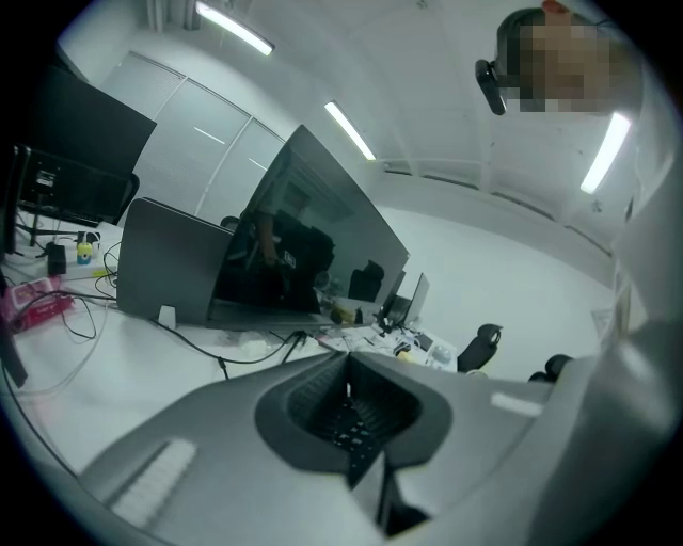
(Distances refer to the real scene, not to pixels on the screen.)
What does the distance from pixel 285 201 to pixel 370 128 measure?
3.467 metres

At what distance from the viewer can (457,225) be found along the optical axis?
8.268 ft

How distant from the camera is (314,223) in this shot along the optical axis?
0.977 feet

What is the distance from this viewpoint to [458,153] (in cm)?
203.7

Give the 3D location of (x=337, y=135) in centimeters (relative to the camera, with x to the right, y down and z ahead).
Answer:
(-16.1, -280.3, 271.3)

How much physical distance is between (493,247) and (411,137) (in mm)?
2389

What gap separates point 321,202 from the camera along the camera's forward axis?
28.8 cm

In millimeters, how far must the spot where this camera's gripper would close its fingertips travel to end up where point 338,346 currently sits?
551

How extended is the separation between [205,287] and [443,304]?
280.8cm

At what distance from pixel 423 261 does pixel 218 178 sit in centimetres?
347.9

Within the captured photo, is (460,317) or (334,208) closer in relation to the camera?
(334,208)

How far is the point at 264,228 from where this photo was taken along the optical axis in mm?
237

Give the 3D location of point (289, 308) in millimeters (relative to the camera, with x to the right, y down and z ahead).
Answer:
(-125, 83, 344)

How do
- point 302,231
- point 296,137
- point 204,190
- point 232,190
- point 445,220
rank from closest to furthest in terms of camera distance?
point 296,137 < point 302,231 < point 204,190 < point 232,190 < point 445,220

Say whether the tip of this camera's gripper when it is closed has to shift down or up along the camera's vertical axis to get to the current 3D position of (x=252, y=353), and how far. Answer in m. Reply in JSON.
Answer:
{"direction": "down", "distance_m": 0.147}

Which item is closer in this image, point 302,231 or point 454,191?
point 302,231

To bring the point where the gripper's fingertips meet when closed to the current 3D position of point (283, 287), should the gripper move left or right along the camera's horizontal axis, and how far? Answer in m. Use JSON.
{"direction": "left", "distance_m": 0.133}

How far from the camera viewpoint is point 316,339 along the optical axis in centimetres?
52.9

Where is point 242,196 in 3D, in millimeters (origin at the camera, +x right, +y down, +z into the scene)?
(-1535, -1128, 2030)

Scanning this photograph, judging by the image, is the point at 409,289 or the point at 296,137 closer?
the point at 296,137

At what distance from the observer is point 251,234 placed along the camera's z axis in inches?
8.92

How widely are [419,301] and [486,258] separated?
196.4 cm

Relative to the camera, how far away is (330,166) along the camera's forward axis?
265mm

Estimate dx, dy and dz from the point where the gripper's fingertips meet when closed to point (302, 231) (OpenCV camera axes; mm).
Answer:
(-88, -128, 178)

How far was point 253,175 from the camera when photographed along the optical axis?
201.6cm

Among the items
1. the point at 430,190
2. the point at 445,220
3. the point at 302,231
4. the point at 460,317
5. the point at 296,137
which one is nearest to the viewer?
the point at 296,137

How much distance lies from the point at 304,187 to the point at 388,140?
3.475m
